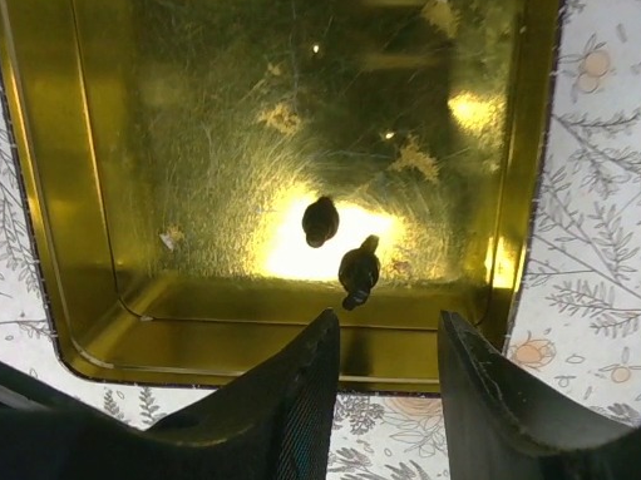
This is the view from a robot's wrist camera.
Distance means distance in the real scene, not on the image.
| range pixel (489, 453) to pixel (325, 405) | 5 cm. |
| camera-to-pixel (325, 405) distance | 12 cm. |
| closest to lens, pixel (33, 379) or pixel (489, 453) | Pixel (489, 453). |
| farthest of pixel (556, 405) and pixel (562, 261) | Pixel (562, 261). |
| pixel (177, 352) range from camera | 23 cm. |
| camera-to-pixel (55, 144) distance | 21 cm. |
